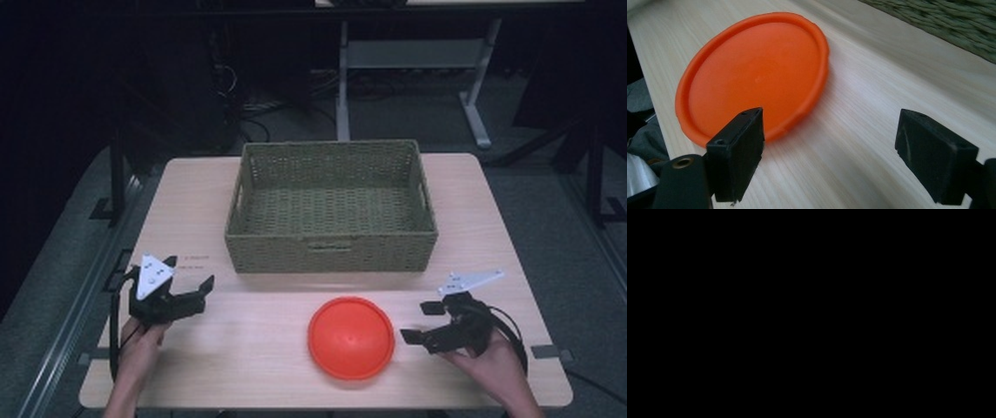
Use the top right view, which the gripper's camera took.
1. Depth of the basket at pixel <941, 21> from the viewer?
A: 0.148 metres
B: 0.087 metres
A
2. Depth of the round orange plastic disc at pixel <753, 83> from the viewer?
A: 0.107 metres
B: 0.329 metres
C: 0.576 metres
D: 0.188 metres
D
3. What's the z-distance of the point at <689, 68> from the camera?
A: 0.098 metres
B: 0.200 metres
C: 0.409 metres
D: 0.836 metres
B
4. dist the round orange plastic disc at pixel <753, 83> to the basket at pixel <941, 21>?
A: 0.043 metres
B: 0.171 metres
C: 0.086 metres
B
